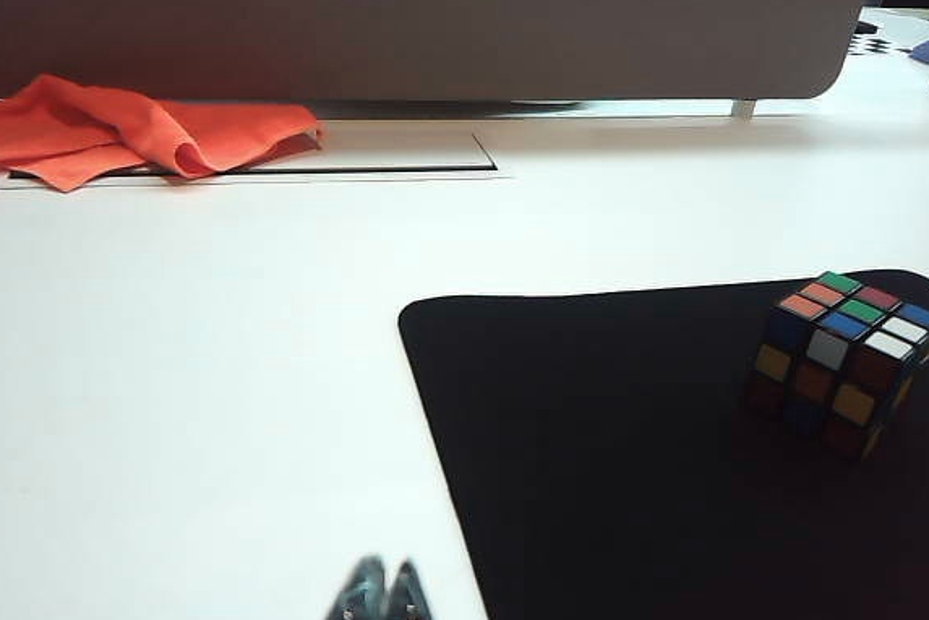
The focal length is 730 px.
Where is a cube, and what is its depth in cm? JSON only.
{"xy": [843, 349], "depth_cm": 32.3}
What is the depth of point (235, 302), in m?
0.422
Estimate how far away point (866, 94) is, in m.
0.933
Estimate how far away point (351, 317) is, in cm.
41.6
